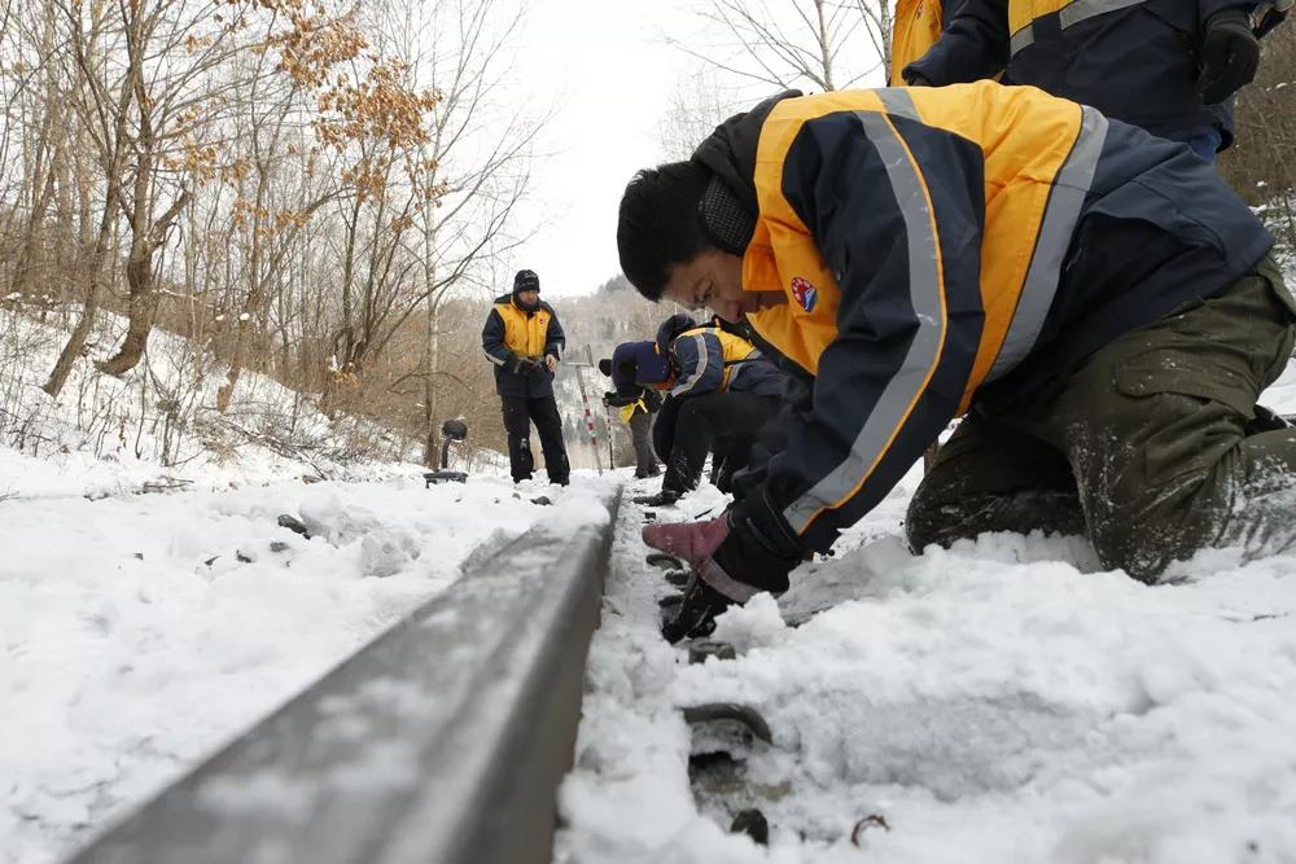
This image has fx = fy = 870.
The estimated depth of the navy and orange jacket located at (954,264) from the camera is 40.3 inches.
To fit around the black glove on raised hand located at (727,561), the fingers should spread 4.5 inches.
